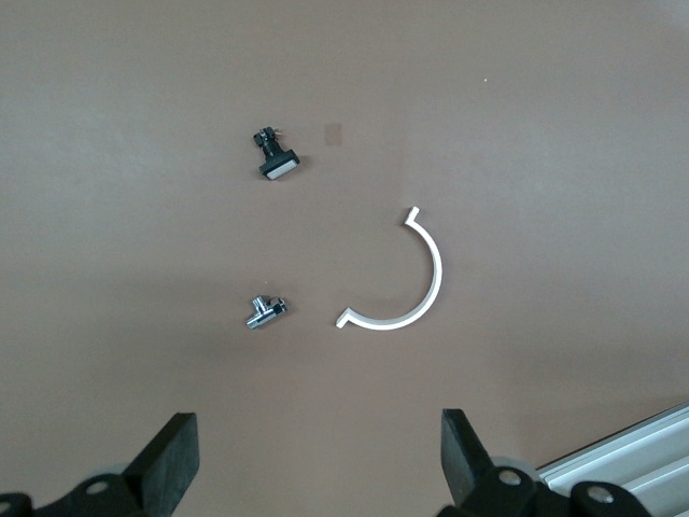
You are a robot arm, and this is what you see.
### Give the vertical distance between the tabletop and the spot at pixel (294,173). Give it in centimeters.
0.0

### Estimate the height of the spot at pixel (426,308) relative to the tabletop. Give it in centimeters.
1.7

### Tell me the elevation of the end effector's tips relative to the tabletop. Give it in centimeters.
42.2

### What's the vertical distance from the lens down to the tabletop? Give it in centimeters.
57.9

